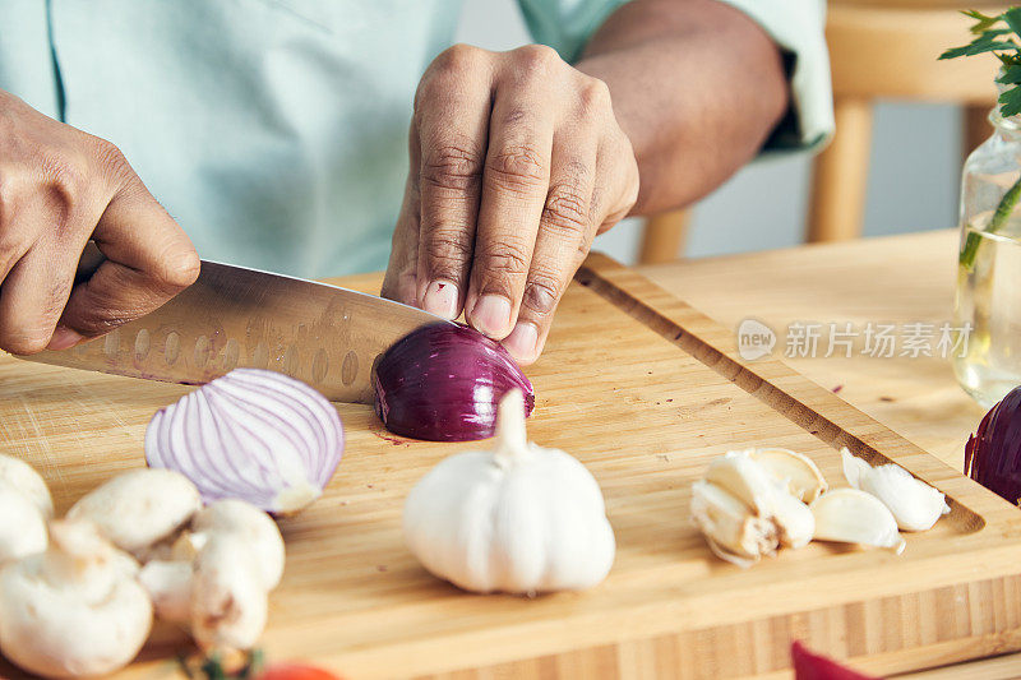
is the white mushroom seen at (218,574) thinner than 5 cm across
yes

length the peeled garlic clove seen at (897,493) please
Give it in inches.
roughly 1.3 in

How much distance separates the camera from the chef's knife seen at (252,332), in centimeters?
roughly 55.2 cm

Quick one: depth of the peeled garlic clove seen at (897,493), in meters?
roughly 0.466 m

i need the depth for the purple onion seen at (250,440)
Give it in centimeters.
roughly 46.3 cm

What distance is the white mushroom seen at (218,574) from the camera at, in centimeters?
roughly 38.9 cm

